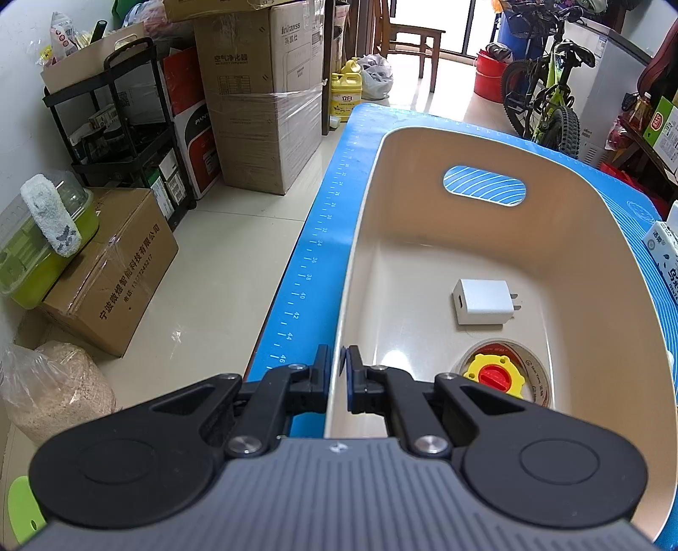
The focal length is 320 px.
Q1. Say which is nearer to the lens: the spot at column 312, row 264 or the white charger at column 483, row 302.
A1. Between the white charger at column 483, row 302 and the spot at column 312, row 264, the nearer to the camera turns out to be the white charger at column 483, row 302.

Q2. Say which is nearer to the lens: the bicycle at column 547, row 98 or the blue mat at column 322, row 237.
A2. Between the blue mat at column 322, row 237 and the bicycle at column 547, row 98, the nearer to the camera turns out to be the blue mat.

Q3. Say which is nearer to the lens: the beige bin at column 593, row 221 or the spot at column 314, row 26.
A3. Between the spot at column 314, row 26 and the beige bin at column 593, row 221, the nearer to the camera turns out to be the beige bin at column 593, row 221.

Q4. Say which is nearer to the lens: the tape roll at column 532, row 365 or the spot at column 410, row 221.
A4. Between the spot at column 410, row 221 and the tape roll at column 532, row 365, the nearer to the camera turns out to be the tape roll at column 532, row 365.

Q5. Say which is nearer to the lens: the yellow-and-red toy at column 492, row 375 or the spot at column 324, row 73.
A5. Between the spot at column 324, row 73 and the yellow-and-red toy at column 492, row 375, the nearer to the camera turns out to be the yellow-and-red toy at column 492, row 375.

